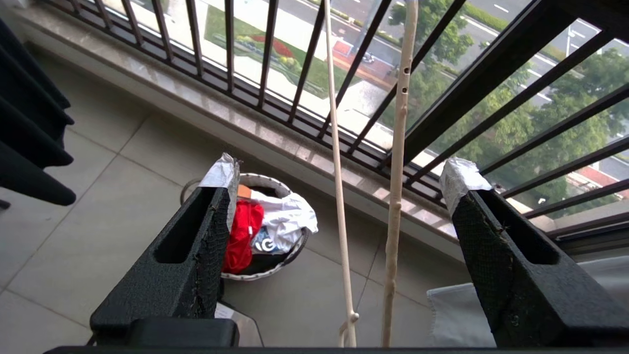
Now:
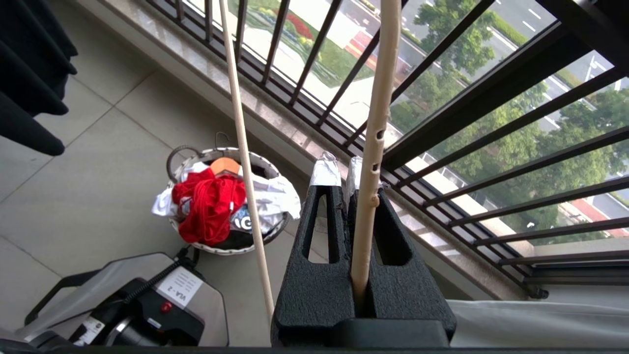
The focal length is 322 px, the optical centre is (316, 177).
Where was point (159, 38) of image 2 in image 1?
[153, 80]
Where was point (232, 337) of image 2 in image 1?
out of view
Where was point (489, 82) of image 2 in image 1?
[482, 67]
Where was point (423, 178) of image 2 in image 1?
[431, 171]
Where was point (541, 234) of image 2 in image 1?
[556, 207]
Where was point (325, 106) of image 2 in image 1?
[323, 118]
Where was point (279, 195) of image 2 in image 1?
[294, 212]
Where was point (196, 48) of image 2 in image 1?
[190, 84]
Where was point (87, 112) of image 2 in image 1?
[94, 164]
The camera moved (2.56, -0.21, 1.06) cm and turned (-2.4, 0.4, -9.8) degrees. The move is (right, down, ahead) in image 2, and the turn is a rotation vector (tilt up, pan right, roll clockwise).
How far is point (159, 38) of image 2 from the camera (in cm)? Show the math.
Same point in image 1: (153, 80)
Lens distortion: small
With the camera's turn undone = (153, 80) rotated by (2.4, -0.4, 9.8) degrees = (168, 38)
Parallax in x = 168 - 159 = 9 px, too small to triangulate
Estimated depth: about 115.6 cm
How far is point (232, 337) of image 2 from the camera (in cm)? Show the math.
Same point in image 1: out of view, so can't triangulate
Estimated depth: about 120.8 cm
